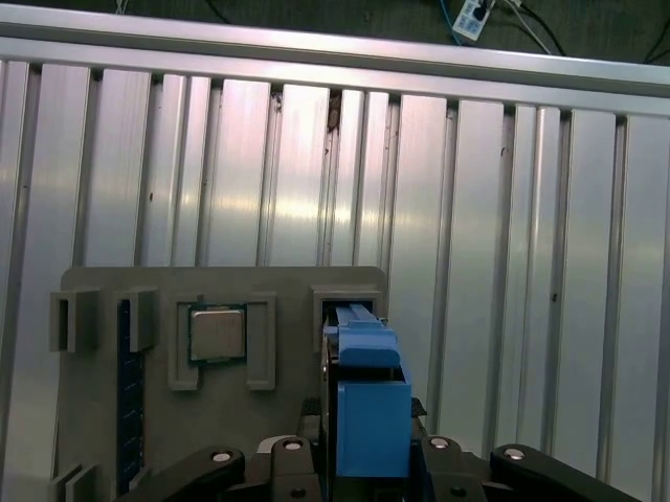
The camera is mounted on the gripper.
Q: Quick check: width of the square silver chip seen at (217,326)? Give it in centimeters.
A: 3.2
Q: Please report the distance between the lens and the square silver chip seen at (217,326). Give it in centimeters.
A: 25.3
